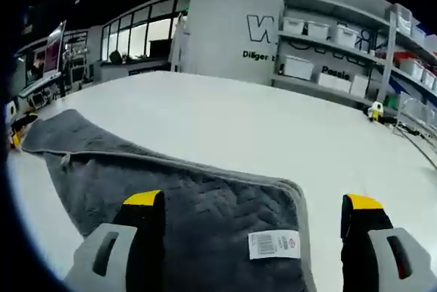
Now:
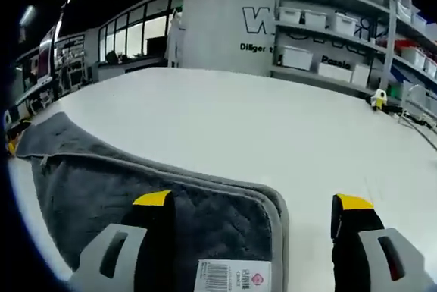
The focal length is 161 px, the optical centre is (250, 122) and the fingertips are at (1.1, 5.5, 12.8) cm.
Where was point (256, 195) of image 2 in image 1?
[282, 185]
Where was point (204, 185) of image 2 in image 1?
[243, 179]
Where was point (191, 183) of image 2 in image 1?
[231, 178]
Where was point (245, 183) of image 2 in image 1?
[271, 178]
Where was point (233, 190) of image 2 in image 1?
[265, 182]
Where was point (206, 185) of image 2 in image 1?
[244, 179]
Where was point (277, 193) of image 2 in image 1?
[296, 184]
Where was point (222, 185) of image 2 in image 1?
[256, 179]
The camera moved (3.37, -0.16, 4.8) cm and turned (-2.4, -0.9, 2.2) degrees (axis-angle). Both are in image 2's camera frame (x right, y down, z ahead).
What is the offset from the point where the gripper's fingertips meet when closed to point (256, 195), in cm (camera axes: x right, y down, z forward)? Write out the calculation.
Same point in image 1: (282, 185)
Lens distortion: too large to triangulate
Depth by eye ≈ 12.9 cm
Right of the camera ≈ 0.5 cm
Down from the camera ≈ 6.2 cm
From the fingertips = (right, down, depth) - fingertips = (0.5, 6.2, 12.9) - (1.1, 5.5, 12.8) = (-0.6, 0.7, 0.1) cm
Between the fingers? yes
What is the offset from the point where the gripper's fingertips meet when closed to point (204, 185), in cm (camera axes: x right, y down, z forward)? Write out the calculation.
Same point in image 1: (243, 179)
Lens distortion: small
With the camera's turn undone = (243, 179) rotated by (2.4, 0.9, -2.2) degrees = (248, 172)
Shift in x = 248 - 204 = 44 px
Pixels from centre = 248 - 250 = -2 px
Depth = (focal length × move right - pixels from centre × move ahead) / shift = (161 × 3.37 - (-2) × 4.8) / 44 = (542.57 - (-9.6)) / 44 = 552.17 / 44 = 12.5 cm
Right of the camera ≈ -3.8 cm
Down from the camera ≈ 5.3 cm
From the fingertips = (right, down, depth) - fingertips = (-3.8, 5.3, 12.5) - (1.1, 5.5, 12.8) = (-4.9, -0.2, -0.3) cm
Between the fingers? maybe
